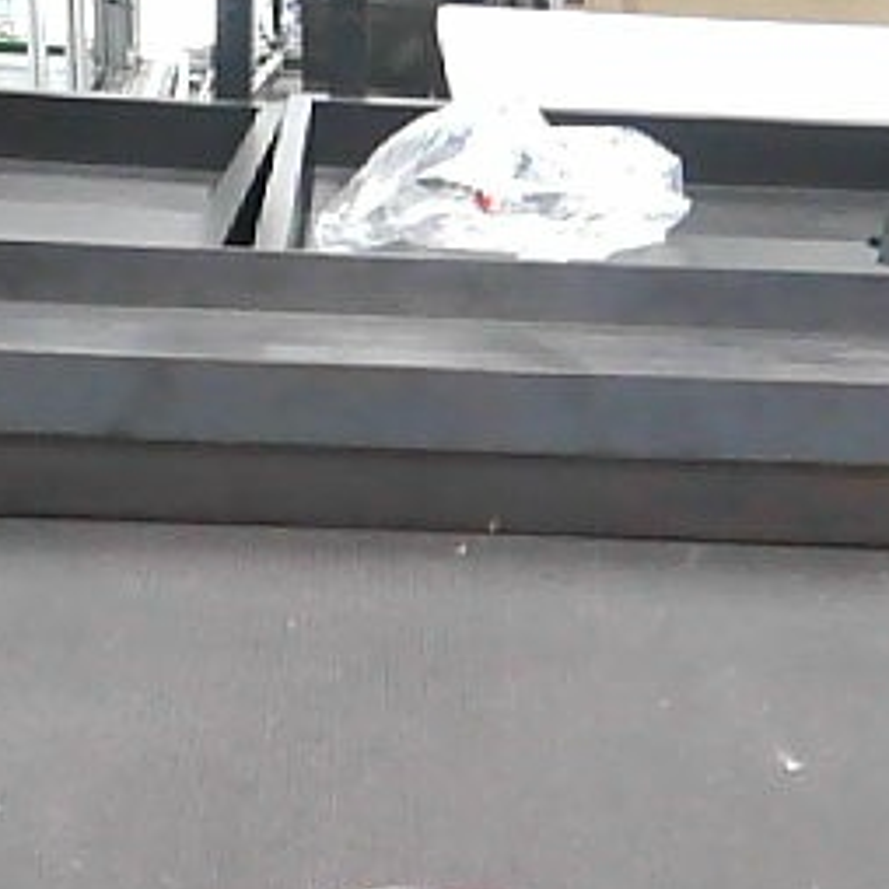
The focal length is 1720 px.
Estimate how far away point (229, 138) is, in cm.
165.6
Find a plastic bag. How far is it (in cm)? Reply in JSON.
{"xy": [477, 180], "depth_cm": 141.0}
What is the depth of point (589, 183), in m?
1.392
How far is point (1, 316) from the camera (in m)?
0.972
